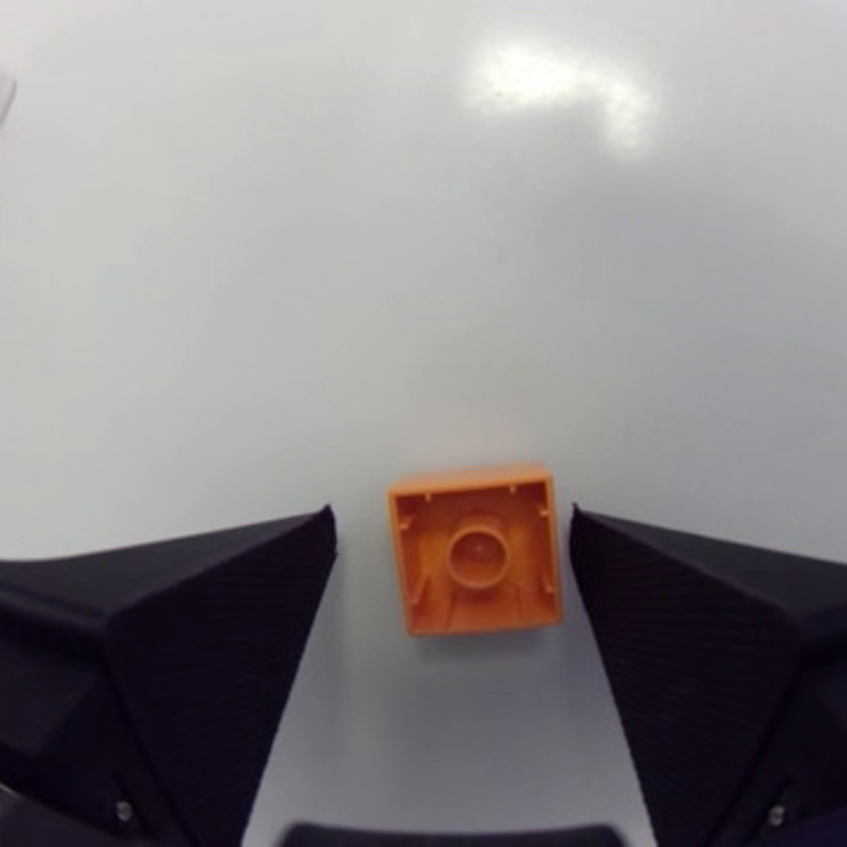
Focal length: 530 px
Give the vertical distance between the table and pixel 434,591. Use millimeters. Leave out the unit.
18

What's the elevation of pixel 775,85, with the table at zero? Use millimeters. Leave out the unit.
0

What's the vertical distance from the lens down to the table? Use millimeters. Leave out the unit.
121

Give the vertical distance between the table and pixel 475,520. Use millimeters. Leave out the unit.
19

